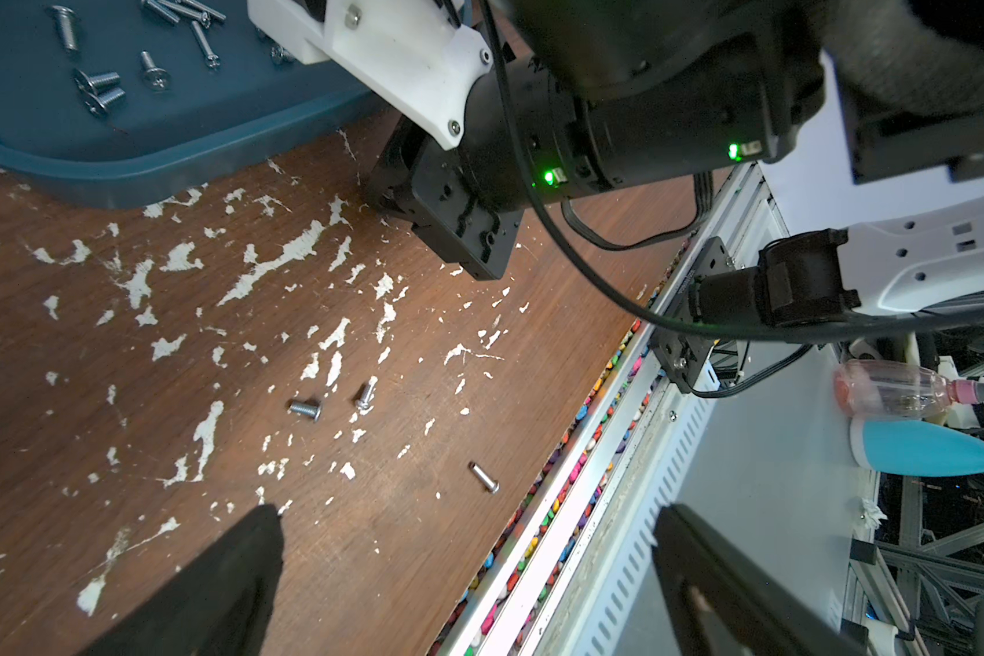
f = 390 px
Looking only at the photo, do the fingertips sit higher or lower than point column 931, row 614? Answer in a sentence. The fingertips are higher in the photo.
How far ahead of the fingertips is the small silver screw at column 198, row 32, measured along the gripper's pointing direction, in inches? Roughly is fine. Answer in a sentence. In the gripper's forward direction, the gap from the tips to the small silver screw at column 198, row 32 measures 7 inches.
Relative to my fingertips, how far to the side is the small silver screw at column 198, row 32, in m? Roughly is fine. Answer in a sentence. Laterally, the small silver screw at column 198, row 32 lies away from the gripper tips by 0.14 metres to the left.
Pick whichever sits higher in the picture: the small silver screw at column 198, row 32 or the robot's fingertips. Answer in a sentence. In the picture, the small silver screw at column 198, row 32 appears higher than the robot's fingertips.
